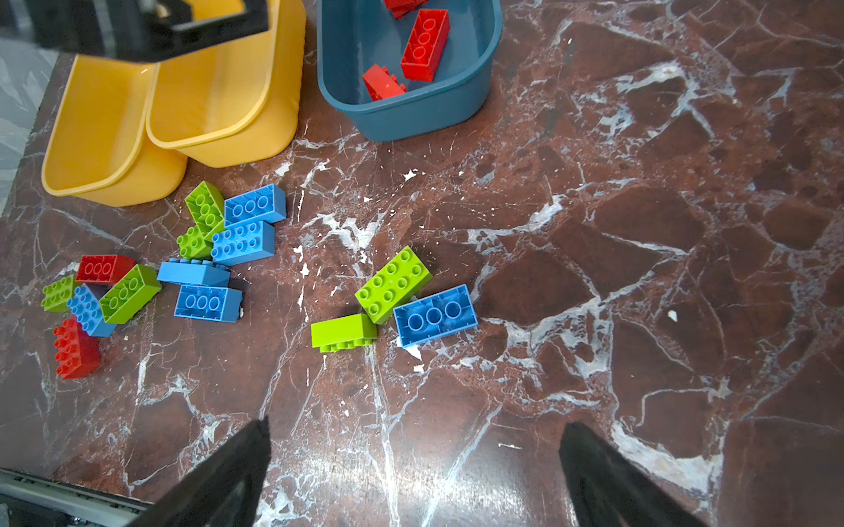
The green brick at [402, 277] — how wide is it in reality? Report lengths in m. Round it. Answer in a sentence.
The real width of the green brick at [402, 277] is roughly 0.04 metres.
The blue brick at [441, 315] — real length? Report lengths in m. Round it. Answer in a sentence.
The longest visible dimension of the blue brick at [441, 315] is 0.06 metres.
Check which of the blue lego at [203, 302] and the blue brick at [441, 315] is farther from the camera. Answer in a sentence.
Given the blue lego at [203, 302] and the blue brick at [441, 315], the farther one from the lens is the blue lego.
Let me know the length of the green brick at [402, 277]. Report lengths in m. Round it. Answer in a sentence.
The maximum extent of the green brick at [402, 277] is roughly 0.06 metres.
